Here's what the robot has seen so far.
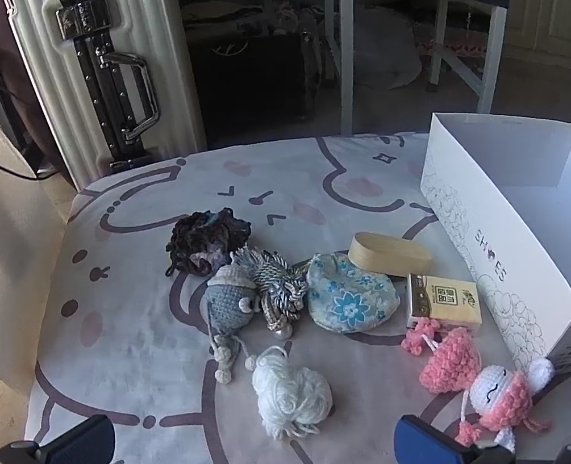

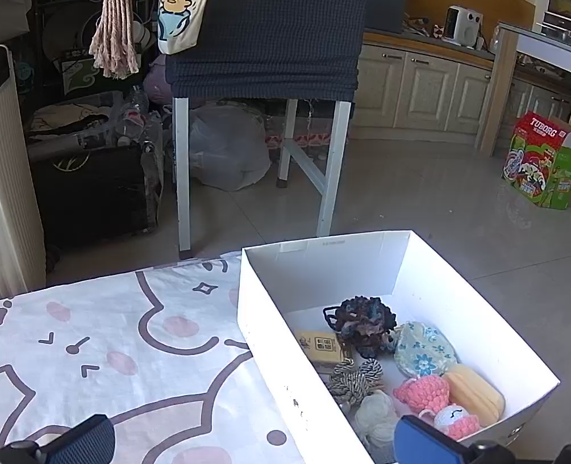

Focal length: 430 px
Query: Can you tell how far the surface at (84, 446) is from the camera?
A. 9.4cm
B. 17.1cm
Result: A
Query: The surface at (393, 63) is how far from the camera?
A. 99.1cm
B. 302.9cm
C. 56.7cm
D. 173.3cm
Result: D
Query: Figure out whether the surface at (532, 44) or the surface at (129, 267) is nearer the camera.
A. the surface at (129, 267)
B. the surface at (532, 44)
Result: A
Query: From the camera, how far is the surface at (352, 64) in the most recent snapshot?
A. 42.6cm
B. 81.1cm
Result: B
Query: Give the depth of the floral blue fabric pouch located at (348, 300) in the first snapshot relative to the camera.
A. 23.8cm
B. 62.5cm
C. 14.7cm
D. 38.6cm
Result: D
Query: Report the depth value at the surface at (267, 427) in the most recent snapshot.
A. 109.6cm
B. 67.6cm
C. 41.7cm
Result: C
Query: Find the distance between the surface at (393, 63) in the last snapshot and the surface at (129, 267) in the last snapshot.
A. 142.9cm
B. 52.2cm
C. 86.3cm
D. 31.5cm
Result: A
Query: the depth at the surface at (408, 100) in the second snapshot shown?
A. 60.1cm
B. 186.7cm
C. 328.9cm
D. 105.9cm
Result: B
